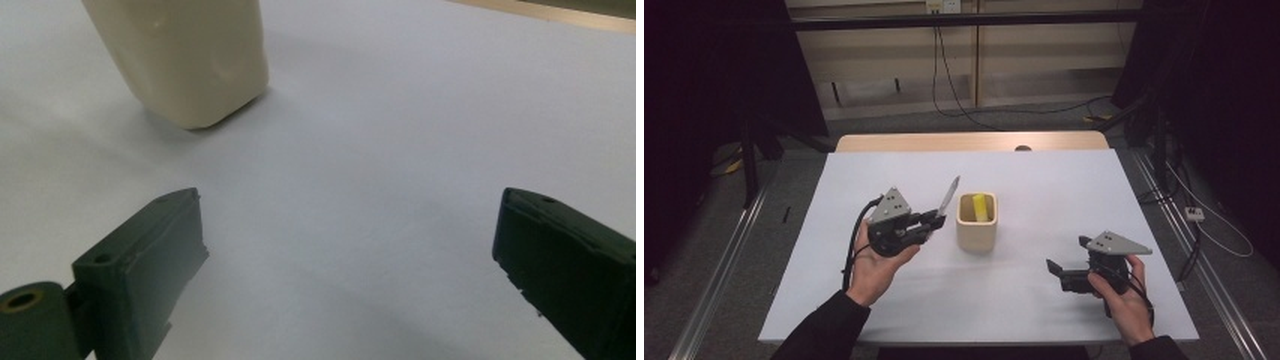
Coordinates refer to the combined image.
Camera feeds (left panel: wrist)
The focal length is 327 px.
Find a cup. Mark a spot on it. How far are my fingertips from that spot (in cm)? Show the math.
Where the fingertips would meet: pixel (343, 198), depth ≈ 11.2 cm
Cup: pixel (183, 57), depth ≈ 17.6 cm
Ahead = object depth - fingertip depth = 17.6 - 11.2 = 6.4 cm
Right of the fingertips ≈ -8.1 cm
Down from the fingertips ≈ -7.3 cm
Distance = sqrt(ahead^2 + right^2 + down^2) = sqrt(6.4^2 + (-8.1)^2 + (-7.3)^2) = 12.6 cm
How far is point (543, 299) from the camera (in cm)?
7.5
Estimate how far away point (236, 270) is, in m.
0.152
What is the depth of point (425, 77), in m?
0.255
